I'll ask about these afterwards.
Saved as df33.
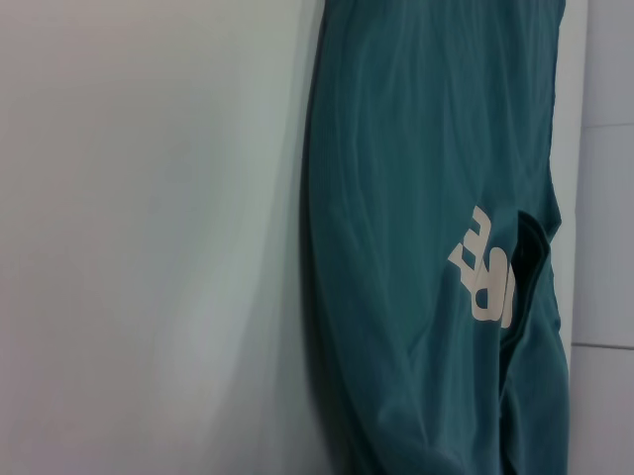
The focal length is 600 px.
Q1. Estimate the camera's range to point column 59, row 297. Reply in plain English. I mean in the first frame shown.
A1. It's about 4.4 in away.

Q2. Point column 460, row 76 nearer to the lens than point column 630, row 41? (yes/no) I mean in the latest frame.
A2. Yes.

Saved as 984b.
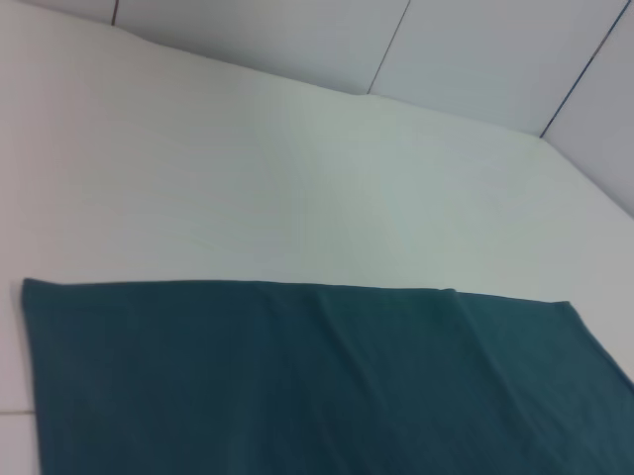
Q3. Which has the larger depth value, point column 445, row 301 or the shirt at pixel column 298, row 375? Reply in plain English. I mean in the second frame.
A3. Point column 445, row 301 is the more distant one.

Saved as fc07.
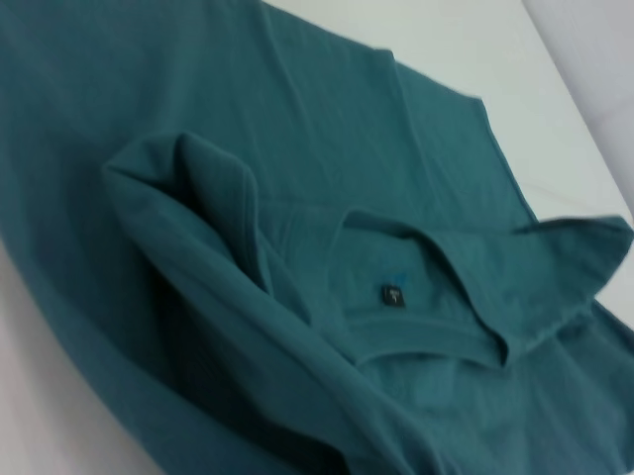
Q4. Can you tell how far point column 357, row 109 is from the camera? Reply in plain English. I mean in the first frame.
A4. Looks like 7.6 in.

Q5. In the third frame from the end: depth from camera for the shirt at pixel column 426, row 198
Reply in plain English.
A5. About 10.8 in.

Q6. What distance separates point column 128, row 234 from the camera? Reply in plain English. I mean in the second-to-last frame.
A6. Approximately 18.6 in.

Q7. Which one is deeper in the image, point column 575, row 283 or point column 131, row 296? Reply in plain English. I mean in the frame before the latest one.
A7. Point column 575, row 283 is farther.

